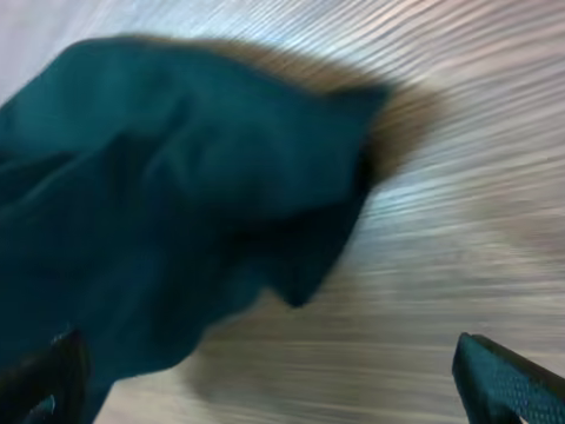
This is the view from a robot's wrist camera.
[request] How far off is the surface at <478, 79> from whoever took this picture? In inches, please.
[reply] 4.7
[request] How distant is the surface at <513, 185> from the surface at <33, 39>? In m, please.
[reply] 0.343
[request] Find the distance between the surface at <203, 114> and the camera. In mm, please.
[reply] 190
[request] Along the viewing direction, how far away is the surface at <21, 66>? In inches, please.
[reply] 12.5
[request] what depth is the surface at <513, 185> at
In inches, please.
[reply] 4.8
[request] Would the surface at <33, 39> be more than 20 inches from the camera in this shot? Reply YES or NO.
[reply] NO.
